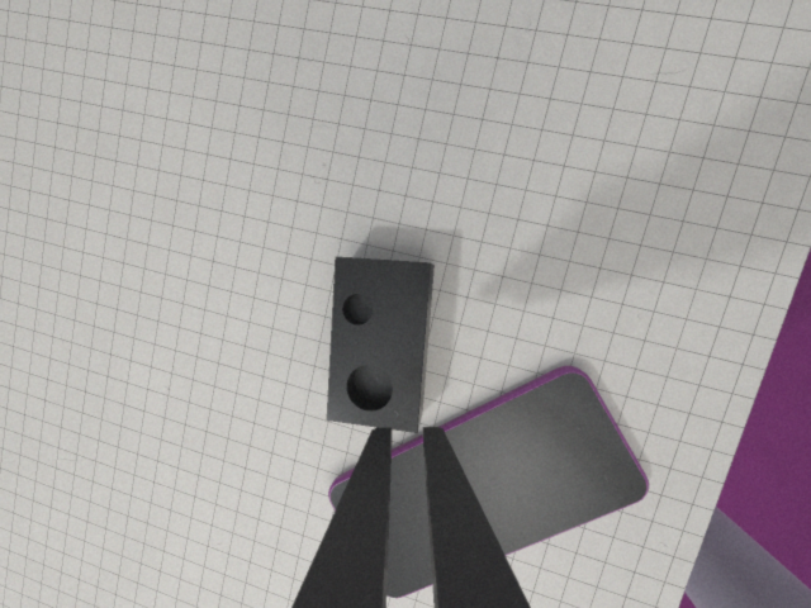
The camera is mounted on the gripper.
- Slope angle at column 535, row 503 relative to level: 0°
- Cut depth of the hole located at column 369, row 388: 1.3 cm
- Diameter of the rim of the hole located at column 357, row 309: 1.5 cm
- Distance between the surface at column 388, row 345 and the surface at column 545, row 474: 10.6 cm
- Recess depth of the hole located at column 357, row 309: 1.0 cm
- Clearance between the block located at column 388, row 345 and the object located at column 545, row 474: 1.0 cm
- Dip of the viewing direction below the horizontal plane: 80°
